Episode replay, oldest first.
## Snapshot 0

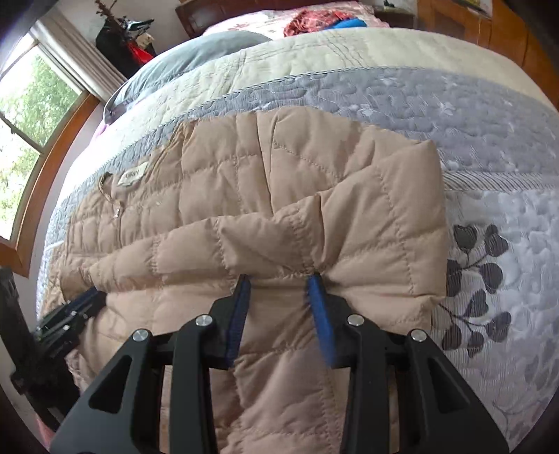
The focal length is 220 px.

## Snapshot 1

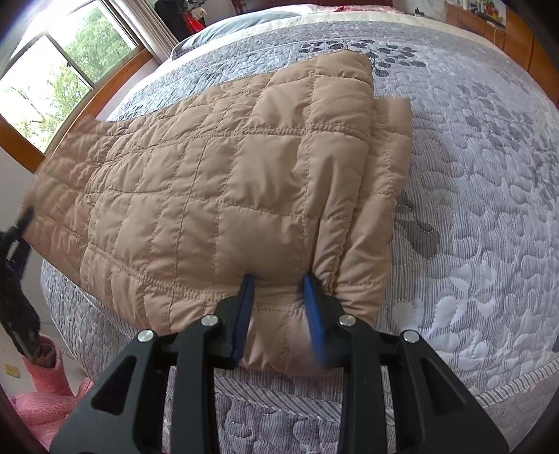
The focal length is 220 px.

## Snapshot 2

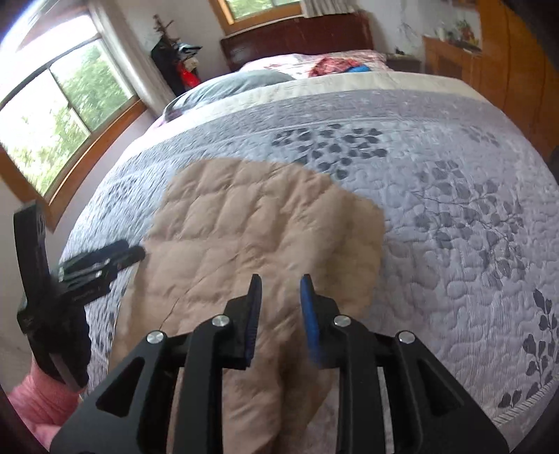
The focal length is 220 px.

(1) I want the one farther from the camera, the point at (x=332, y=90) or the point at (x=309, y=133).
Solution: the point at (x=332, y=90)
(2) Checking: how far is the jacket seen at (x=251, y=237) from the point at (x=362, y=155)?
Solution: 21.6 cm
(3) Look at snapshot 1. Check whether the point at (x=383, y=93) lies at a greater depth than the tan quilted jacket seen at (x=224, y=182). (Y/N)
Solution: Y
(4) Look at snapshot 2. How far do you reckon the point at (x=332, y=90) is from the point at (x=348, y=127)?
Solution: 19.5 cm
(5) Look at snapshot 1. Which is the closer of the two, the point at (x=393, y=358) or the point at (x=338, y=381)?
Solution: the point at (x=393, y=358)
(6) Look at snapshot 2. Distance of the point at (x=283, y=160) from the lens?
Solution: 33.2 cm
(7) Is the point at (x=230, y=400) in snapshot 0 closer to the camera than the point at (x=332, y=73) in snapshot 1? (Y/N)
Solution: Y
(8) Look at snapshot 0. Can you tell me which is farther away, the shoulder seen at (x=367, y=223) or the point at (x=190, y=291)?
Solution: the point at (x=190, y=291)
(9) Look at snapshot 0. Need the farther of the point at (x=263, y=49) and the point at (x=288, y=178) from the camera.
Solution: the point at (x=263, y=49)
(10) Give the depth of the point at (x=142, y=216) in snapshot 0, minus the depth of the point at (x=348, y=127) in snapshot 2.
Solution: -15.8 cm
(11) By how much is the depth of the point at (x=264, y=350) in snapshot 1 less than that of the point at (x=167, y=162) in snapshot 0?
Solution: 7.7 cm
